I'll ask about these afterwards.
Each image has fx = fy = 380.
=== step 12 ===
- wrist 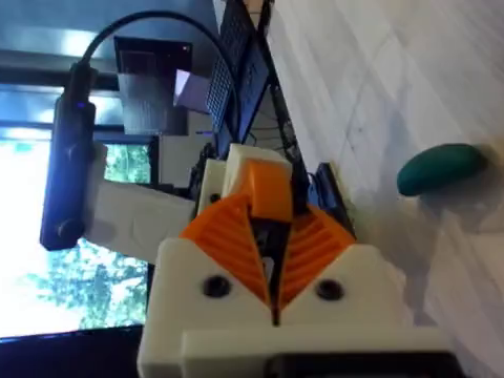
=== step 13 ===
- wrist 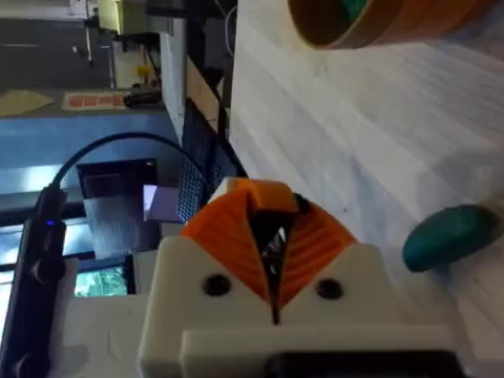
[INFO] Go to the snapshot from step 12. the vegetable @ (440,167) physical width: 3 centimetres
